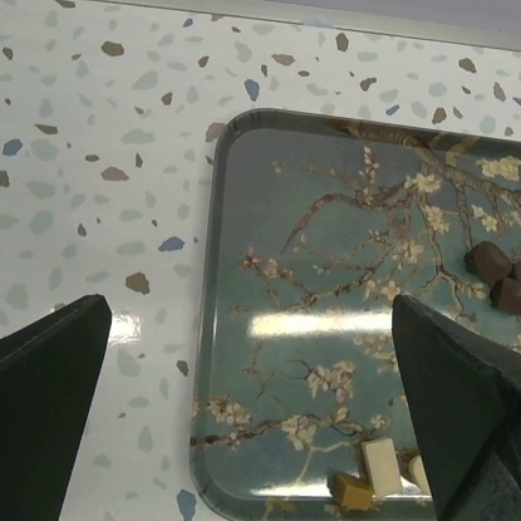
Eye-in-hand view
Would swinging the camera right bring the blossom-patterned tray at (x=340, y=216) closer to the middle of the image?
Answer:
yes
Would shoving the blossom-patterned tray at (x=340, y=216) leftward bring it closer to the middle of the picture?
Answer:
yes
